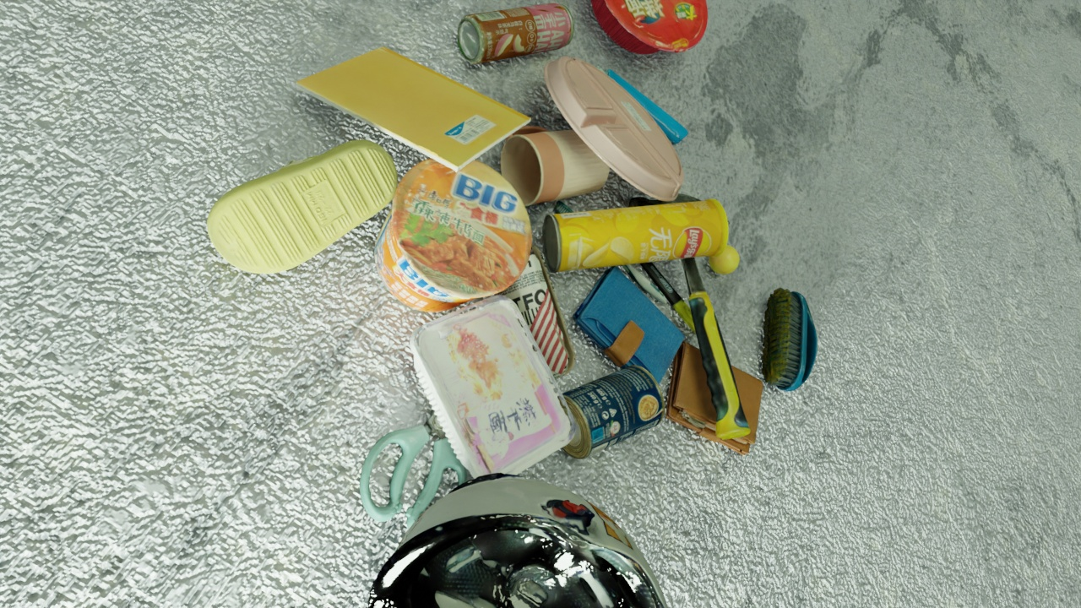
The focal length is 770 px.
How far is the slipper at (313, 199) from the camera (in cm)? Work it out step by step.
Edge pixels: (215, 248), (397, 171)
Real size across the view ≈ 19.7 cm
Apparent size = √((397 - 215)² + (248 - 171)²) = 198 px
Distance = focal length × real size / apparent size = 770 × 19.7 / 198 = 76.6 cm
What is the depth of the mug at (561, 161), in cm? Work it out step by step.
Edge pixels: (500, 168), (609, 169)
Real size across the view ≈ 13.1 cm
Apparent size = √((609 - 500)² + (169 - 168)²) = 109 px
Distance = focal length × real size / apparent size = 770 × 13.1 / 109 = 92.5 cm
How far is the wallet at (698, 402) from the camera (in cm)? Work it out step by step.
Edge pixels: (671, 376), (758, 421)
Real size across the view ≈ 12.3 cm
Apparent size = √((758 - 671)² + (421 - 376)²) = 98 px
Distance = focal length × real size / apparent size = 770 × 12.3 / 98 = 96.6 cm
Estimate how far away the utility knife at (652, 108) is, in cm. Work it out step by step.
Edge pixels: (610, 69), (682, 140)
Real size across the view ≈ 13.9 cm
Apparent size = √((682 - 610)² + (140 - 69)²) = 101 px
Distance = focal length × real size / apparent size = 770 × 13.9 / 101 = 106.0 cm
